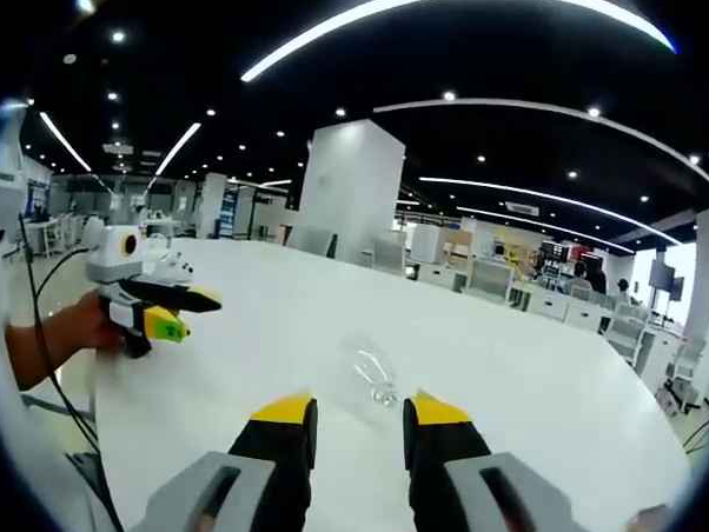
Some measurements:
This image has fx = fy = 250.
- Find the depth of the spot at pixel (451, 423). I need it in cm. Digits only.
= 7.6
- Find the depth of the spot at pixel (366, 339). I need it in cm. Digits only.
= 41.2
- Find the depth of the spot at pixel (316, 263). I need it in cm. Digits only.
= 119.8
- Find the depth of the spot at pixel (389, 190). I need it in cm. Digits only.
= 310.3
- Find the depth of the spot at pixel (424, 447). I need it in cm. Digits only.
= 6.5
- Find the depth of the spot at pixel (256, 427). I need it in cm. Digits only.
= 7.6
